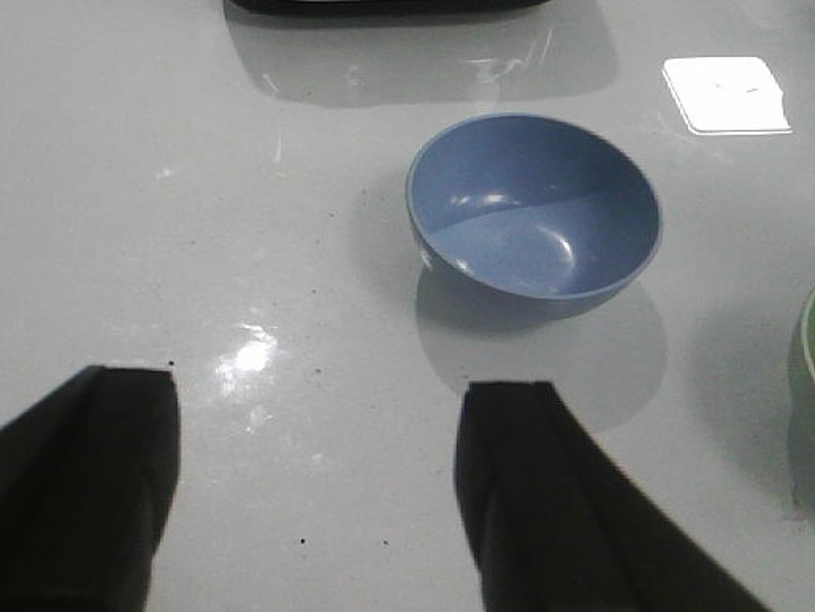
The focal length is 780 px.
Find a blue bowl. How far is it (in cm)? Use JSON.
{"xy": [535, 213], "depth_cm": 47.4}
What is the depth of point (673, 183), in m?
0.503
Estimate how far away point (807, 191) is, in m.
0.498
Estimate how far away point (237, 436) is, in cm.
38.8
